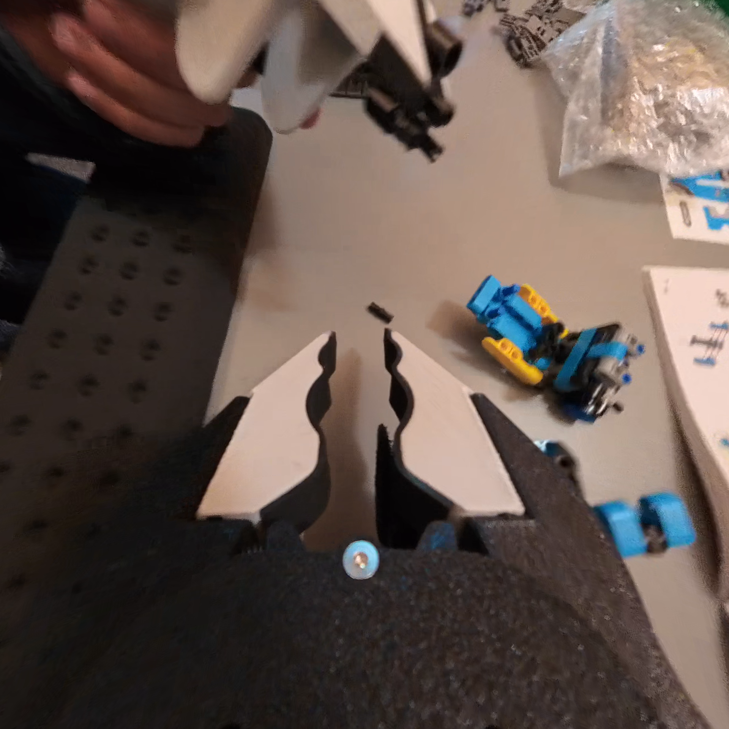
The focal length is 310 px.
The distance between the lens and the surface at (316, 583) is 4.9 cm.
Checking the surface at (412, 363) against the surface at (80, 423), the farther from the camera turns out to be the surface at (80, 423).
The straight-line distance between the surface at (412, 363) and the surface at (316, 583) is 7.4 cm.
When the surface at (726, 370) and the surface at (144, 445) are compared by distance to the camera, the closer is the surface at (144, 445).
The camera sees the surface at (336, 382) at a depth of 17.6 cm.
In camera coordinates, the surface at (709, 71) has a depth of 18.3 cm.
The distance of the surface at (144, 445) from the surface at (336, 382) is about 9.8 cm.
